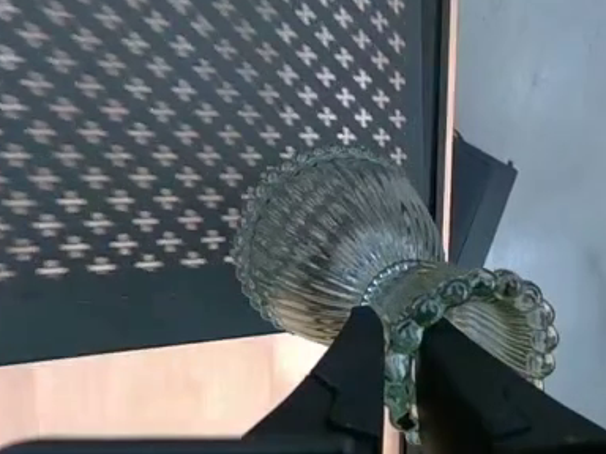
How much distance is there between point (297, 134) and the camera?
206mm

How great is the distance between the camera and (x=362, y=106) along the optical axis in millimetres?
212

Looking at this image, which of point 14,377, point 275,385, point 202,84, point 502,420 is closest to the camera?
point 502,420

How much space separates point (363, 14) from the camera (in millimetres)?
210

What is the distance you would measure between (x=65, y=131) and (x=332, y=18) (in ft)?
0.354

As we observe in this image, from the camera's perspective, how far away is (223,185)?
199mm

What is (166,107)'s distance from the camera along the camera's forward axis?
19.2cm

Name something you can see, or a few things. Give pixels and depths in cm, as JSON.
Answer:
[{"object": "olive-green glassy holder", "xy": [332, 249], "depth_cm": 14.7}]

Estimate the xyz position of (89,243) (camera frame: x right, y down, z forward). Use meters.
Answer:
(-0.074, 0.006, 0.187)

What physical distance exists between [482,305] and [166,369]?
261mm

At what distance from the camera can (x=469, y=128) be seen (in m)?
1.280

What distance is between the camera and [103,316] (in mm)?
190

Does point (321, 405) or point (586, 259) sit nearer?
point (321, 405)

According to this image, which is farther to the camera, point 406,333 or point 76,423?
point 76,423

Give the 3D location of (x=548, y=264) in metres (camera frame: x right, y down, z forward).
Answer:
(0.682, 0.102, 1.362)

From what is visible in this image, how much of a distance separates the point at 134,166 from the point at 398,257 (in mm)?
105

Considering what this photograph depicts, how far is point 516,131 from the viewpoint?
1.317 metres

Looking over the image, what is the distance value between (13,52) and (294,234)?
0.112 meters
